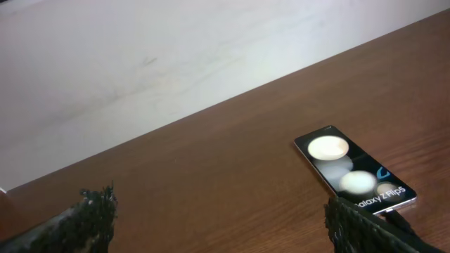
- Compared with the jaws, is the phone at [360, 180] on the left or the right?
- right
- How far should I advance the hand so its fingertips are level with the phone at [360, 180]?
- about 15.0cm
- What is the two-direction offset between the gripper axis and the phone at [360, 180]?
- right: 16.6cm, down: 10.8cm
